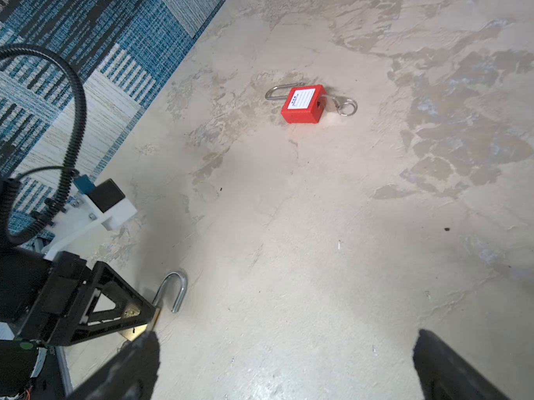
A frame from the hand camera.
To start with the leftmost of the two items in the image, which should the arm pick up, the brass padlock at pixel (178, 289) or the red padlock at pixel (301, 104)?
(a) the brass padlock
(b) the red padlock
(a) the brass padlock
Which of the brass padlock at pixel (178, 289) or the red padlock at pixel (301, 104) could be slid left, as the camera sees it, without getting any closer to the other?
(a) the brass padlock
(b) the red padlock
(a) the brass padlock
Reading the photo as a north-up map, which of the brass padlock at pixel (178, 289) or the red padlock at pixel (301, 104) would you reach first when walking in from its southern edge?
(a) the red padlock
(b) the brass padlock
(b) the brass padlock
